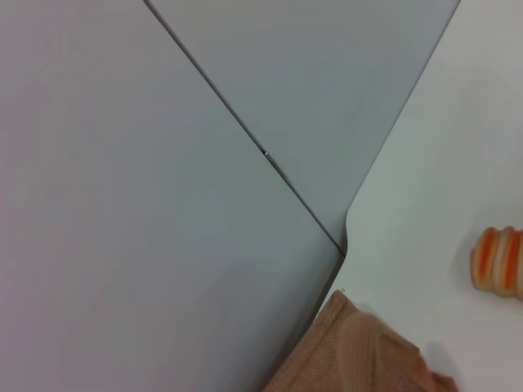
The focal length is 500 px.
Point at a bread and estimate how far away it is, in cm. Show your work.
Pixel: (498, 260)
Edge pixels: (496, 229), (496, 294)
Size in pixels = 294 - 229 = 65 px
True size ≈ 5.2 cm
Depth = focal length · true size / size in pixels = 500 · 5.2 / 65 = 40.0 cm
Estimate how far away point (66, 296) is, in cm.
31.9
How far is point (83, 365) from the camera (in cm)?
34.2
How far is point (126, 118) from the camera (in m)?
0.313
